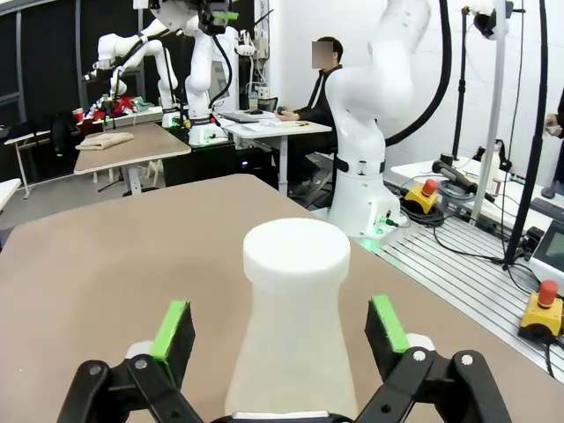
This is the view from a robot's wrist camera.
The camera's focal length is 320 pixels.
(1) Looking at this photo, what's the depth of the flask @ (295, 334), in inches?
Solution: 6 in
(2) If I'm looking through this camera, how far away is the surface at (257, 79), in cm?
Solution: 481 cm
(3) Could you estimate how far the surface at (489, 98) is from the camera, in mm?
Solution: 2005 mm
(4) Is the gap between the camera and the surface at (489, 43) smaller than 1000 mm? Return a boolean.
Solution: False
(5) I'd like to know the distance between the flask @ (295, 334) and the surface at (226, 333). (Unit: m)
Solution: 0.19 m
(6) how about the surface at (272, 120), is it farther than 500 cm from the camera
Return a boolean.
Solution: False
